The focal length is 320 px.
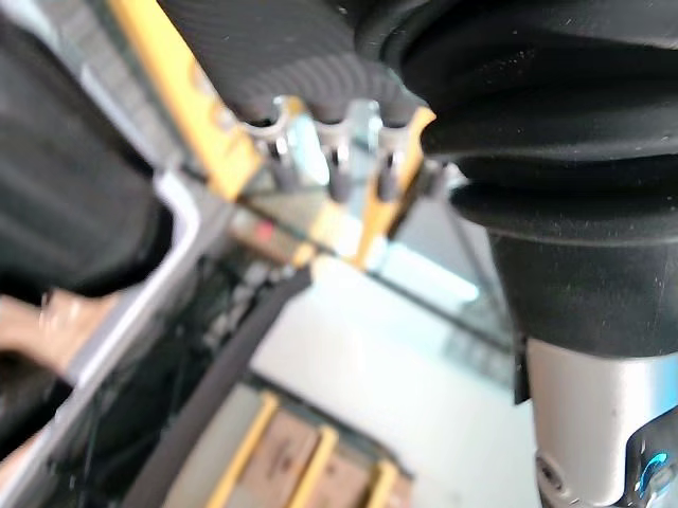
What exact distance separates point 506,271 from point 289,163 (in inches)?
3.82

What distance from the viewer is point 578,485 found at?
101 millimetres

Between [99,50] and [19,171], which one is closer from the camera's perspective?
[19,171]

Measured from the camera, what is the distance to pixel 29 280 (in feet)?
0.793

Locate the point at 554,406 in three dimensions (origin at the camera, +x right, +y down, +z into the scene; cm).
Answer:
(6.1, 4.2, 9.6)

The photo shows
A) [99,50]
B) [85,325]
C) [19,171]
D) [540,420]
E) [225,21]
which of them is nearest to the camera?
[225,21]

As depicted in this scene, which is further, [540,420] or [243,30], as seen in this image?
[540,420]

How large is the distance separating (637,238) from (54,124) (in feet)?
0.916

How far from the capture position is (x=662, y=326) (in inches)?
2.84

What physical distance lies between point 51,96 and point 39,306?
0.180 meters

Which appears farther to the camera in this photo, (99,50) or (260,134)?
(99,50)

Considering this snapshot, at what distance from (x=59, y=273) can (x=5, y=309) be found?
0.045 m

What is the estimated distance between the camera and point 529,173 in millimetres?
63

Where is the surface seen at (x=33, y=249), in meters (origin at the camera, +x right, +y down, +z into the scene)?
(-0.227, -0.012, 0.227)

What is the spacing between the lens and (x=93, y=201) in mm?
249

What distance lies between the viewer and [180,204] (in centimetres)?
39.9

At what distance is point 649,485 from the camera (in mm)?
92

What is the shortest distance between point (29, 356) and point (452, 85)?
1.213 ft

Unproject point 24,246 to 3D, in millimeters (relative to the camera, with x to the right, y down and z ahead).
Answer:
(-227, -13, 221)

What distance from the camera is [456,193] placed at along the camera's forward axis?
8.5cm

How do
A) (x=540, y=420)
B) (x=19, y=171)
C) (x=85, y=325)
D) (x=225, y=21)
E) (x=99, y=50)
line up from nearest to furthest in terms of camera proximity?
(x=225, y=21) → (x=540, y=420) → (x=19, y=171) → (x=85, y=325) → (x=99, y=50)

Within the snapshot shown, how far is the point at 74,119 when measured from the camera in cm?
20.3
